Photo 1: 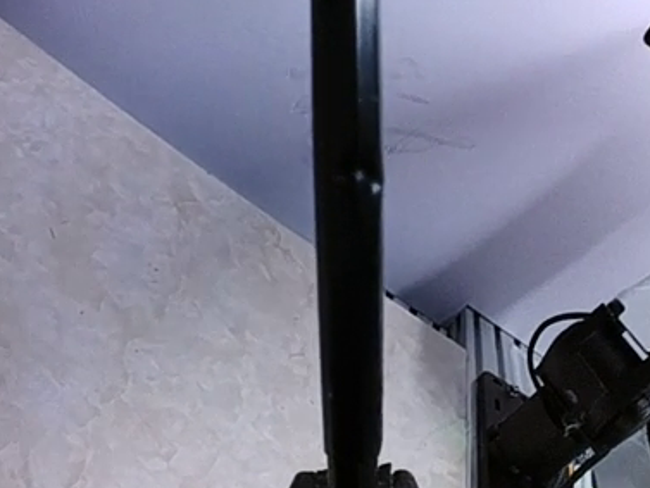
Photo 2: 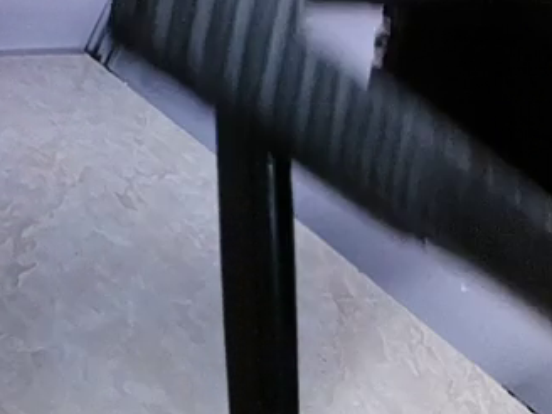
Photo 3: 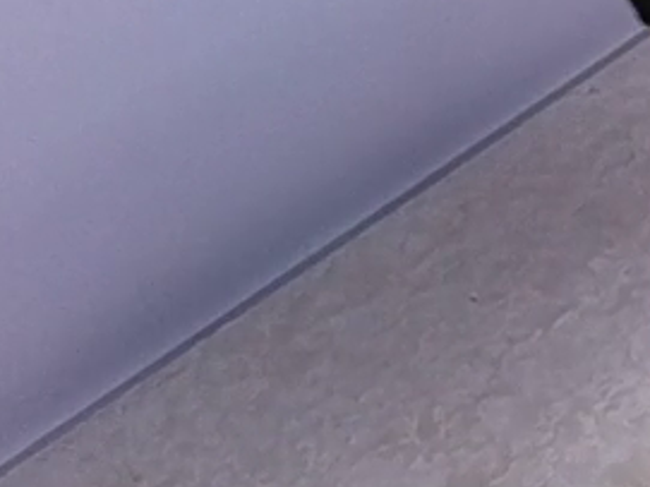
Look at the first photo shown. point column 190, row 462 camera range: 30 cm.
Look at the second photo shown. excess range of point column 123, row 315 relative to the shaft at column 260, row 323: 29 cm.
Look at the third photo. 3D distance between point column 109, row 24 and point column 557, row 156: 37 cm.
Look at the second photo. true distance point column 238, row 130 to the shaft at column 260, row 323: 2 cm.
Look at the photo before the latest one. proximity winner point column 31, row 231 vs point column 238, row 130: Point column 238, row 130.
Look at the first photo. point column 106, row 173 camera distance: 45 cm.
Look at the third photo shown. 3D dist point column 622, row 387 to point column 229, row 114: 36 cm.
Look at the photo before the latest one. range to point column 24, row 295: 32 cm.
